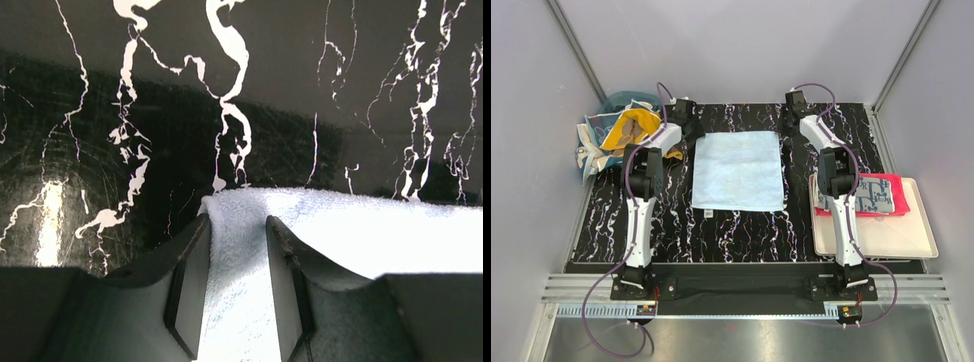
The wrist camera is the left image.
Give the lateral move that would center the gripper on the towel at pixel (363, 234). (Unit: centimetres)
7.6 cm right

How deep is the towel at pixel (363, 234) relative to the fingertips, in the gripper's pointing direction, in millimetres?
12 mm

